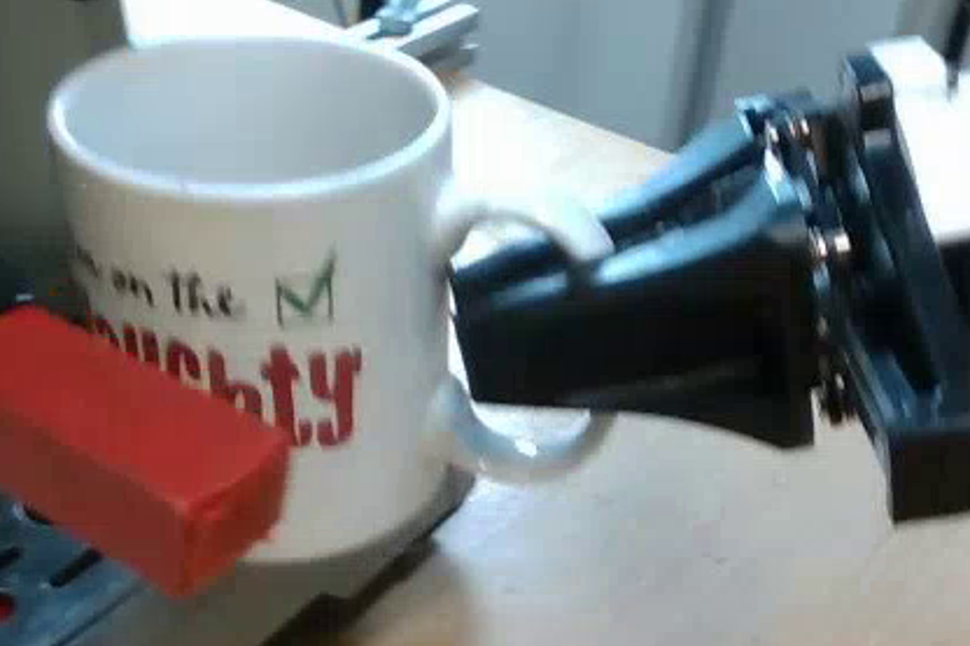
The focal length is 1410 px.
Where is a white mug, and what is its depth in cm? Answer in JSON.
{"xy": [271, 213], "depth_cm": 26.4}
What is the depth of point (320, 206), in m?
0.27
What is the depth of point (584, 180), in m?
0.68
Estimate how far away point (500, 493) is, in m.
0.49
